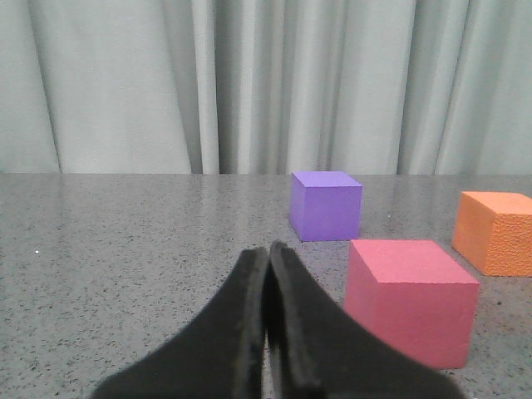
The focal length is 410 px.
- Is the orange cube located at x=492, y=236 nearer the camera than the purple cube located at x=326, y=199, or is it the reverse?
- The orange cube.
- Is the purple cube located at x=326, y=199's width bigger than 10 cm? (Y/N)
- N.
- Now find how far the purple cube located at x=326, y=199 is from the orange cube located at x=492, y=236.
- Roughly 149 mm.
